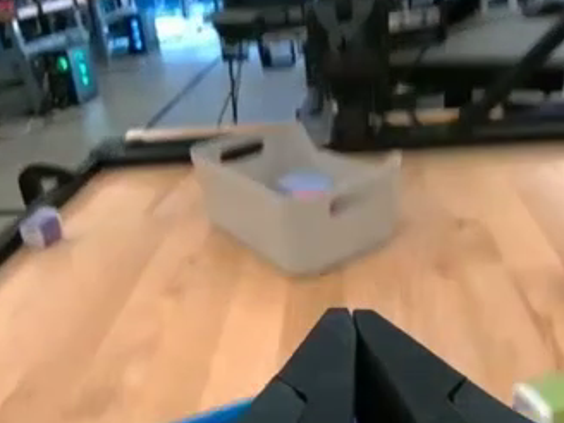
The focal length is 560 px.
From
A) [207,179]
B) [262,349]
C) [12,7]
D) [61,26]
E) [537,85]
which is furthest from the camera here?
[61,26]

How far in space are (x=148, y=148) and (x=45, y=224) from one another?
0.837 ft

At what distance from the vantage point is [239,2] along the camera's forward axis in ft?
3.87

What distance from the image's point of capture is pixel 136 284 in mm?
514

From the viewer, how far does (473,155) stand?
2.371 feet

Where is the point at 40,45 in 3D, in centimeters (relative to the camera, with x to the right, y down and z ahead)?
(-194.3, -133.4, 456.0)

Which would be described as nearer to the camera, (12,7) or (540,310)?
(540,310)

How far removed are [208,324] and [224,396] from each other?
0.09 metres

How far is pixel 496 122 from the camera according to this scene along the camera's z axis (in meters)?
0.78

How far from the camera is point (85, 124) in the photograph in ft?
13.97

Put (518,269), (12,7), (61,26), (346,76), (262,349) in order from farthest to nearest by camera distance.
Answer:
(61,26) > (12,7) > (346,76) > (518,269) > (262,349)

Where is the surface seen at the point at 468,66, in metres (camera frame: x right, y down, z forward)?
(0.316, -0.246, 0.941)

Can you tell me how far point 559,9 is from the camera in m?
1.23

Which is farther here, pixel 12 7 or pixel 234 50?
pixel 12 7

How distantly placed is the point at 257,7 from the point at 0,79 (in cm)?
389.5

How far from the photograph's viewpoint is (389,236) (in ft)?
1.75

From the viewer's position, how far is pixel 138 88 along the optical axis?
16.743 ft

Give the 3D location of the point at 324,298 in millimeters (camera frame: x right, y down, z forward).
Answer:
(36, 73, 465)

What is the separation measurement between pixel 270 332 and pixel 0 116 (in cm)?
465.2

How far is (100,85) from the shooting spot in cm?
522.5

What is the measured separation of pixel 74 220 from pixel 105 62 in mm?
5431

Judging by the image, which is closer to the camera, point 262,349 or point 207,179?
point 262,349

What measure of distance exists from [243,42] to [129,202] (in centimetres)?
61.4
